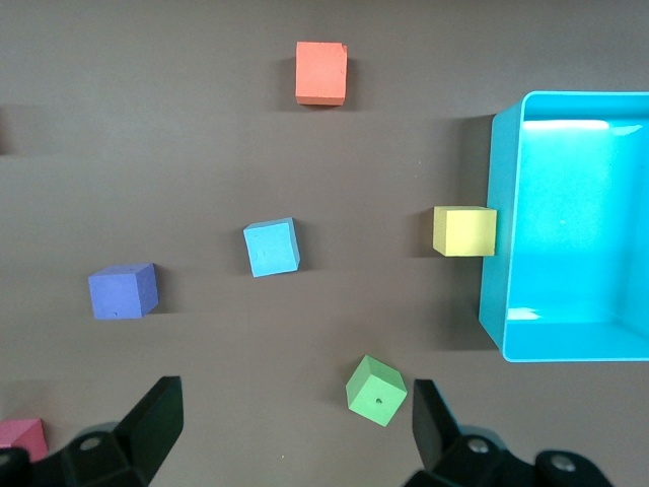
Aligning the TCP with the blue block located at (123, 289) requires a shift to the left.
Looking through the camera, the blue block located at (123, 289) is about fifty centimetres away.
